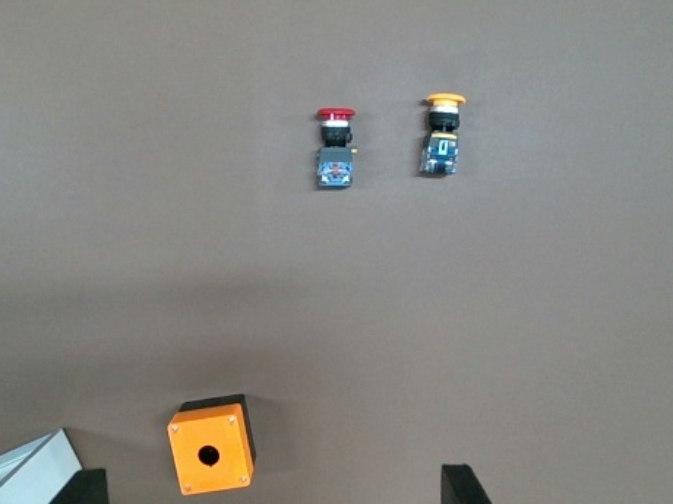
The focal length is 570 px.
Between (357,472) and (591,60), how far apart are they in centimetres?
50.1

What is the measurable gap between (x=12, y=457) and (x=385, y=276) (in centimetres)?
45.6

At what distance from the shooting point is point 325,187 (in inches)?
23.43

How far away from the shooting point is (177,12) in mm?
574

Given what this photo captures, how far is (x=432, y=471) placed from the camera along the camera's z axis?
62.9 centimetres

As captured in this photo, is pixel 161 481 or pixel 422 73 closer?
pixel 422 73

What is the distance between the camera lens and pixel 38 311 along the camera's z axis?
0.603 metres

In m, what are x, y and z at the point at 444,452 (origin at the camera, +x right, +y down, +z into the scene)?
(0.119, 0.223, 0.627)

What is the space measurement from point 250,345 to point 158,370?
10.7 cm

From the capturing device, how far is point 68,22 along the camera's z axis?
57.3 cm

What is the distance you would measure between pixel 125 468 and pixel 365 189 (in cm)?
41.2

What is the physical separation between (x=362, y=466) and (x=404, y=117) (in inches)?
15.08

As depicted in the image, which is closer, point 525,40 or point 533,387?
point 525,40

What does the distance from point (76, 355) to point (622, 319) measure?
595 mm

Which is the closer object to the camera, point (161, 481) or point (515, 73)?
point (515, 73)

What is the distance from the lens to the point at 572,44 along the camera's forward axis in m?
0.584

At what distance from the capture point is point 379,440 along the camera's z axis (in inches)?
24.57

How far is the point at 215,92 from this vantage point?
0.583 metres

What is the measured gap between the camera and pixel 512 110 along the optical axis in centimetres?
59.0

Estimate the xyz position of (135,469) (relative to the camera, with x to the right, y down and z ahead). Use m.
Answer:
(-0.228, 0.248, 0.623)

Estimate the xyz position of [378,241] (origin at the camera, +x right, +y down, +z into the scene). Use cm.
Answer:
(4.4, -1.0, 60.2)
